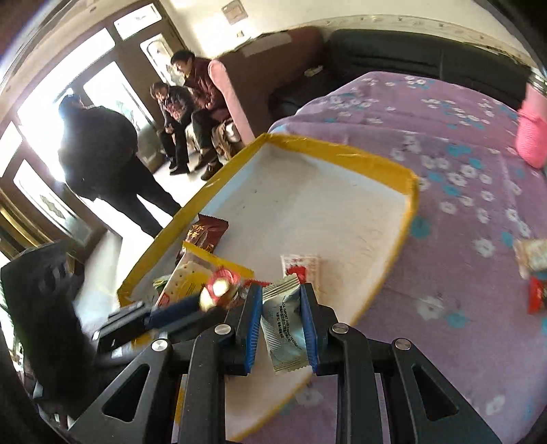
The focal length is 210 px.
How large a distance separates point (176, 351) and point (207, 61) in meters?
1.807

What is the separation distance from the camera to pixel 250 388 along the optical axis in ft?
0.487

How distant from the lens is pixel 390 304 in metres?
0.156

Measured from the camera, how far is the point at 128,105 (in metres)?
1.803

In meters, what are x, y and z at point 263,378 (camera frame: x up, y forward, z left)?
(-0.124, 0.152, 0.014)

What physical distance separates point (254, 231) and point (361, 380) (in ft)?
0.676

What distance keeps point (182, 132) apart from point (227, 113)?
0.855 metres

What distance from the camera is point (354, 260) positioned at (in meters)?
0.187

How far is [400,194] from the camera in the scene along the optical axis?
19.5 cm

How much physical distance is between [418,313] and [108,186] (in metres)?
1.372

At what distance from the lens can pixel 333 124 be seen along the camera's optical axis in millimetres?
280

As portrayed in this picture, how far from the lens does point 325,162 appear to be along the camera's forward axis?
249 mm

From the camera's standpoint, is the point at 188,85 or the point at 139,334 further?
the point at 188,85

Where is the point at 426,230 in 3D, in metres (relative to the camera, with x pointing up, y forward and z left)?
(0.005, 0.178, -0.151)

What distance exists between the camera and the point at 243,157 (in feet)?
0.913

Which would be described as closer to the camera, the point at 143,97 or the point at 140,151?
the point at 143,97

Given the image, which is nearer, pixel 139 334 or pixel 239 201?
pixel 139 334

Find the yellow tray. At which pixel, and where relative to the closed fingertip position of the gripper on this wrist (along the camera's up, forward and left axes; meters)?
(407,205), offset (0.063, 0.029, -0.111)

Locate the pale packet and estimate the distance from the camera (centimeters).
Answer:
[283, 319], 10.7 centimeters
